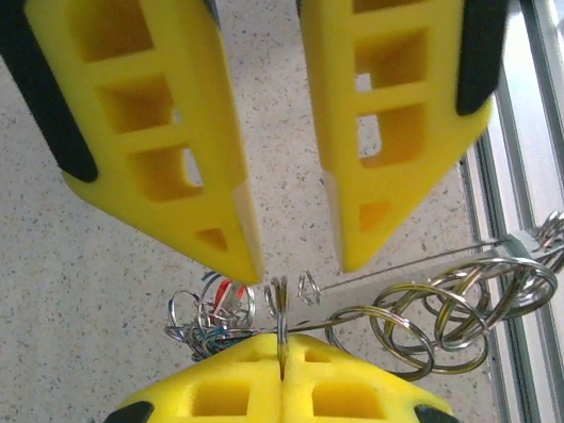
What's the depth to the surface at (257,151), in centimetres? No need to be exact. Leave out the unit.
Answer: 32
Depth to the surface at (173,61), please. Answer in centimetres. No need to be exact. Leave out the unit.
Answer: 6
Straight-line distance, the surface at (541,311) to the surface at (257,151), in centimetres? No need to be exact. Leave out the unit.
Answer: 22
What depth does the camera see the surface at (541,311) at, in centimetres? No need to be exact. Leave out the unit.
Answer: 27
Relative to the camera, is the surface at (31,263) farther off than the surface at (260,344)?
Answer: Yes
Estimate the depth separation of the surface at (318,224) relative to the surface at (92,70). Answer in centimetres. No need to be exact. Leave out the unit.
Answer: 25
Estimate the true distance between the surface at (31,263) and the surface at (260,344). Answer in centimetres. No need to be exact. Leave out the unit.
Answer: 33
